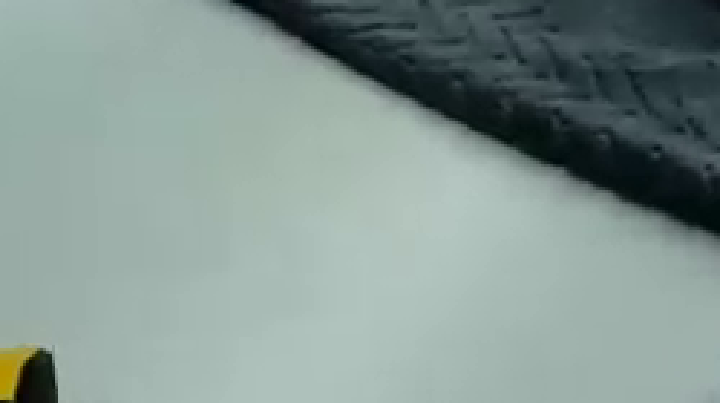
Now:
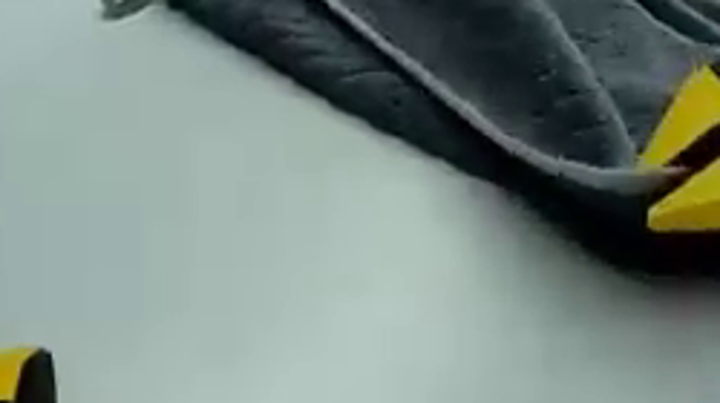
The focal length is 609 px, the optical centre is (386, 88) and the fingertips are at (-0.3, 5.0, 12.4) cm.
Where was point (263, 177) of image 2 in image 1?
[270, 138]
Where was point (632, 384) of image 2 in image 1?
[643, 349]
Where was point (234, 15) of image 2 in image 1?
out of view
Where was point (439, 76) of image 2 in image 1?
[452, 33]
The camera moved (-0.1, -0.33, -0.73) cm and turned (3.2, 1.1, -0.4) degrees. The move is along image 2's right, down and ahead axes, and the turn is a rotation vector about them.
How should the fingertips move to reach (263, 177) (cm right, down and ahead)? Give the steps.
Match in image 1: (270, 138)
Lens distortion: small
Corrected for the turn = (270, 138) rotated by (-3.2, -1.1, 0.4) degrees = (257, 172)
Disparity in x = 257 - 263 = -6 px, too small to triangulate
Depth by eye ≈ 20.9 cm
Right of the camera = (x - centre x) · depth / focal length = (263 - 386) · 20.9 / 609 = -4.2 cm
Down from the camera = (y - centre y) · depth / focal length = (177 - 88) · 20.9 / 609 = 3.1 cm
From the fingertips = (right, down, depth) - fingertips = (-4.2, 3.1, 20.9) - (-0.3, 5.0, 12.4) = (-3.9, -1.9, 8.5) cm
Would closing now pinch that exact spot? no
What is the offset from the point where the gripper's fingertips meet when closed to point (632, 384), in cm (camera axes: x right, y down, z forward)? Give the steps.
Match in image 1: (643, 349)
Lens distortion: too large to triangulate
Depth by eye ≈ 15.4 cm
Right of the camera ≈ 7.3 cm
Down from the camera ≈ 8.8 cm
From the fingertips = (right, down, depth) - fingertips = (7.3, 8.8, 15.4) - (-0.3, 5.0, 12.4) = (7.6, 3.8, 3.0) cm
Would closing now pinch that exact spot? no
